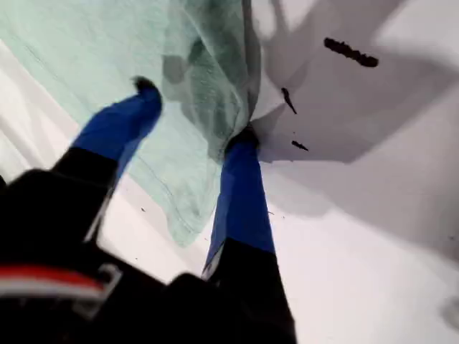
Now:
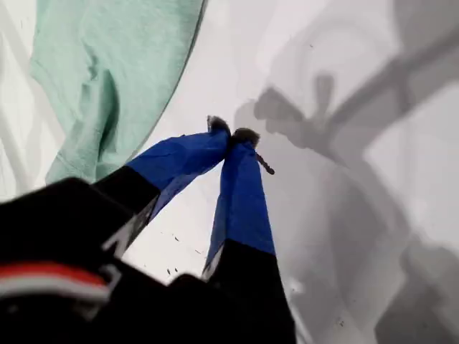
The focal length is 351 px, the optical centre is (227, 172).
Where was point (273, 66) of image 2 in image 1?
out of view
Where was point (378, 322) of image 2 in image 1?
out of view
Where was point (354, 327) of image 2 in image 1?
out of view
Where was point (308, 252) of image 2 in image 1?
[422, 184]
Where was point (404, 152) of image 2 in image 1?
out of view
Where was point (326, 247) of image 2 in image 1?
[457, 166]
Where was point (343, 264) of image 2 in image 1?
out of view
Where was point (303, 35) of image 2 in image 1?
out of view
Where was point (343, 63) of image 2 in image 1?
out of view
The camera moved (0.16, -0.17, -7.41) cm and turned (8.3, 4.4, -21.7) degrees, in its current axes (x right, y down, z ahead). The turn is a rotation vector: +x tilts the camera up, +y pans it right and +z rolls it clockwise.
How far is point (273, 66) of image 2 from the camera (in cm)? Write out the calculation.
Match in image 1: out of view, so can't triangulate
Estimated depth ≈ 17.2 cm
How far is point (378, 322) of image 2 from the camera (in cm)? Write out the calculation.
Match in image 1: out of view, so can't triangulate
Estimated depth ≈ 17.0 cm
